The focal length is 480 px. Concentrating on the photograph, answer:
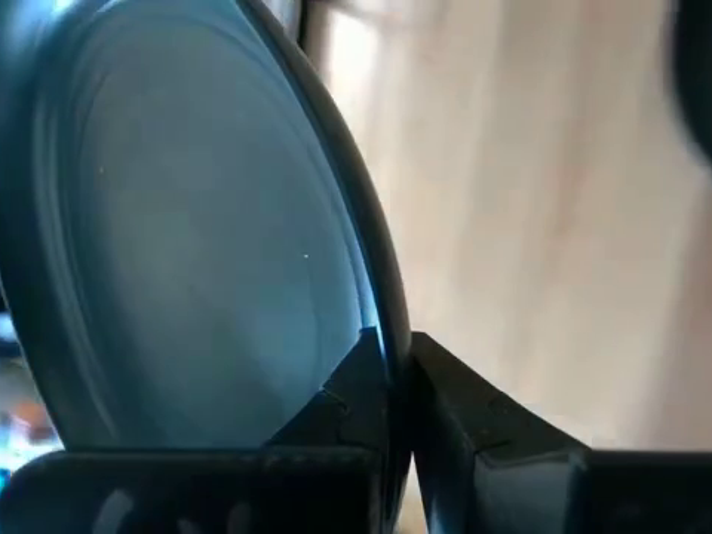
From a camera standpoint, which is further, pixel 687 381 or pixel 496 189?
pixel 496 189

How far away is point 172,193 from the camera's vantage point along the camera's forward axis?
6.17 inches

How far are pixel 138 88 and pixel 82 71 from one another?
0.081 feet

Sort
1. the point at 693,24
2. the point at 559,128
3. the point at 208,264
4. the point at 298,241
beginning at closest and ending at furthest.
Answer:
the point at 298,241 < the point at 208,264 < the point at 693,24 < the point at 559,128

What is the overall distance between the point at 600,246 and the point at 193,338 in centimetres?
22.8

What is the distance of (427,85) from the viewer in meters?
0.35

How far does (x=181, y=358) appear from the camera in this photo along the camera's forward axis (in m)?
0.17

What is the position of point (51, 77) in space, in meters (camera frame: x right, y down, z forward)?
(-0.101, -0.062, 0.158)

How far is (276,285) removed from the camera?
0.452 feet

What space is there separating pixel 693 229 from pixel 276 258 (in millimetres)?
223

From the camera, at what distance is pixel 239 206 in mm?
141

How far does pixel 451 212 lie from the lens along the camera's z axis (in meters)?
0.34

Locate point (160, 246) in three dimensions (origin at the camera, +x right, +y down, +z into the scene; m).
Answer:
(-0.068, -0.007, 0.167)

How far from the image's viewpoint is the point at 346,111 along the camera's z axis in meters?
0.41

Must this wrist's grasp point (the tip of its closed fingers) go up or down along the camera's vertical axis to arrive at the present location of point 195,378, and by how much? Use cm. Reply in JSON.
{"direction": "down", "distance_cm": 1.9}

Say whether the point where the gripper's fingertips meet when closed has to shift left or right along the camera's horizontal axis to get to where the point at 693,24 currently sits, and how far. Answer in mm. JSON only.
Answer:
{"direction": "right", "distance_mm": 143}

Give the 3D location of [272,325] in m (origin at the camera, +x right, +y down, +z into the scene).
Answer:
(-0.025, 0.017, 0.142)

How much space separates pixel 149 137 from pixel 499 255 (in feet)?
0.77

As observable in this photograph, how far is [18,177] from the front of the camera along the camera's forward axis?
0.18 meters

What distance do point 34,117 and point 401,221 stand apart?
256mm

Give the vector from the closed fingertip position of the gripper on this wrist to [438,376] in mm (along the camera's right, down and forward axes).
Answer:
(4, -2, -28)

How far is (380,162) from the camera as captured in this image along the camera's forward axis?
1.259 feet

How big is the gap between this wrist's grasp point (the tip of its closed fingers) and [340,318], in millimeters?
20

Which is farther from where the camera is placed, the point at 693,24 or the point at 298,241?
the point at 693,24

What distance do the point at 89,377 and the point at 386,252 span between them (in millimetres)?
166

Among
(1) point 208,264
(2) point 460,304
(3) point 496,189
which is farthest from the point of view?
(2) point 460,304

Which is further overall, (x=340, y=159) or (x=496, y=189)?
(x=496, y=189)
